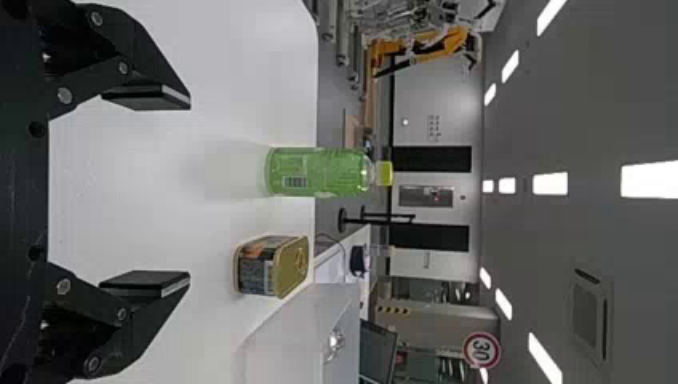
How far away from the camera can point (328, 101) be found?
12.603 ft

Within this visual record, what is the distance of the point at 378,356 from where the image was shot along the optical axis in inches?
41.79

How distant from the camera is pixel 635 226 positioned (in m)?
2.867

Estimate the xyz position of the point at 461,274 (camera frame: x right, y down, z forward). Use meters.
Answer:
(3.367, 2.314, 9.541)

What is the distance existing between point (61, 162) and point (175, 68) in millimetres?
115

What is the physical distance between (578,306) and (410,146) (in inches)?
251.54

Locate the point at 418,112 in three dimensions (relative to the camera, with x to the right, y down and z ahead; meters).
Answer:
(2.143, -2.127, 9.424)

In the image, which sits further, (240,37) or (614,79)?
(614,79)

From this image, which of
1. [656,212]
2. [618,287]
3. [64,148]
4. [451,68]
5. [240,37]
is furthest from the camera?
[451,68]

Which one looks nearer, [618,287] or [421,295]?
[618,287]

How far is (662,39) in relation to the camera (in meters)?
2.687

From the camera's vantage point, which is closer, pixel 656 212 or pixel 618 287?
pixel 656 212

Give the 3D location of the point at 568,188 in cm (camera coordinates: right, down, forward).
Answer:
(277.4, -3.4, 416.1)

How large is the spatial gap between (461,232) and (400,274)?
2.084 m

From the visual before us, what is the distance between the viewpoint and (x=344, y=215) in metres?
4.875

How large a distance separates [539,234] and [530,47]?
10.522 feet

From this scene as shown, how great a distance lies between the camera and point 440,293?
9695 millimetres

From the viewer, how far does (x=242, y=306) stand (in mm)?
378

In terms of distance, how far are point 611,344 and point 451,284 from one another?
6.649 metres

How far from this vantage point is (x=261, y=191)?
414 mm

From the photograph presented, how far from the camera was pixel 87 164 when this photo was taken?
195mm

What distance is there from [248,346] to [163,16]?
12.82 inches

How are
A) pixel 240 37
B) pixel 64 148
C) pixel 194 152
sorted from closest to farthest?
1. pixel 64 148
2. pixel 194 152
3. pixel 240 37
